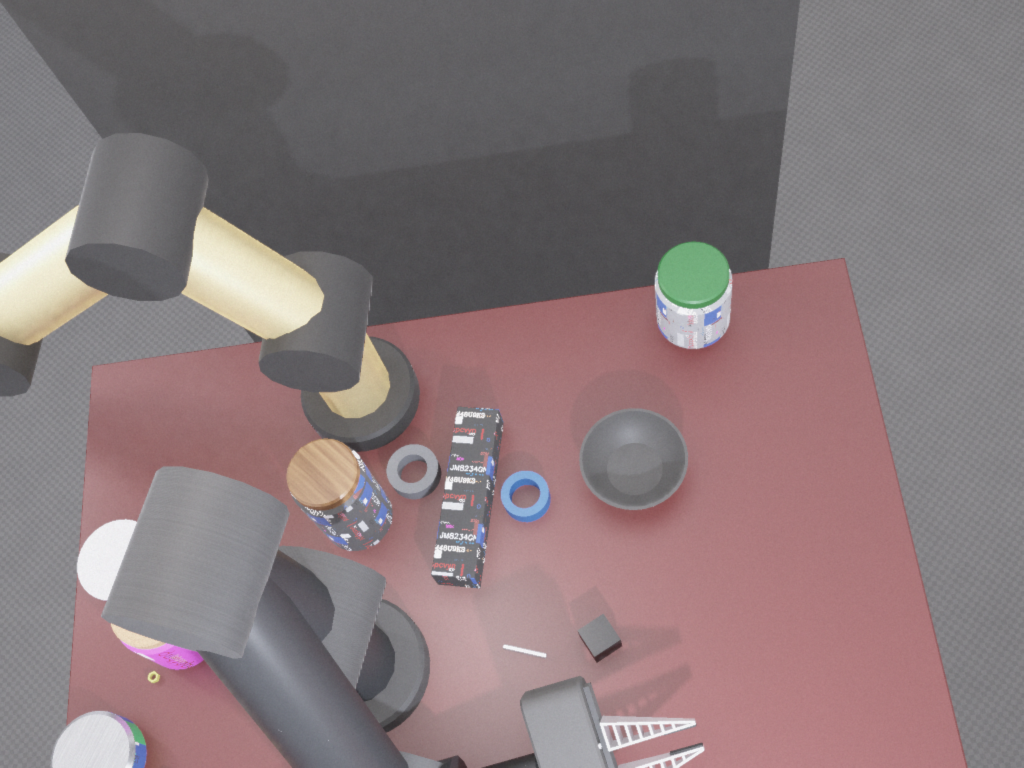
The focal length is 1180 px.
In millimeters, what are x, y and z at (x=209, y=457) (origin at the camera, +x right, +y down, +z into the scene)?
(-330, 80, 1289)

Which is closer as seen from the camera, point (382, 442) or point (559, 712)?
point (559, 712)

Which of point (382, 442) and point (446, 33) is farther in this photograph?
point (446, 33)

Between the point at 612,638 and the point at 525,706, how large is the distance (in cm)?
13.1

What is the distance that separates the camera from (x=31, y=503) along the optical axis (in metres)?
2.246

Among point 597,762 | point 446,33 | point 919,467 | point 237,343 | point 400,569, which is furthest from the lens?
point 237,343

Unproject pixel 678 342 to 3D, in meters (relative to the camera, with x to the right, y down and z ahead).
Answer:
(0.176, -0.044, 1.253)

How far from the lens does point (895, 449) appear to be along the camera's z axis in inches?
81.06

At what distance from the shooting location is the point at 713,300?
1.176 metres

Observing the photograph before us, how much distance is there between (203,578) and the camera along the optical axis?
80.6cm

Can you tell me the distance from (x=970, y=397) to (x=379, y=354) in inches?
49.07

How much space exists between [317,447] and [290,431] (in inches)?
7.05

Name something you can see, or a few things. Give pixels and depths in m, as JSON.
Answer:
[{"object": "box", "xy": [468, 498], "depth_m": 1.187}]

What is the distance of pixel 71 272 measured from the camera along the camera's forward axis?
0.959m

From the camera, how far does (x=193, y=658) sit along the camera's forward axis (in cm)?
117.2

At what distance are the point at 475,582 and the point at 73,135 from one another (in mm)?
1874

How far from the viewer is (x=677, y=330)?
122.9 centimetres

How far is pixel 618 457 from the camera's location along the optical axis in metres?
1.220
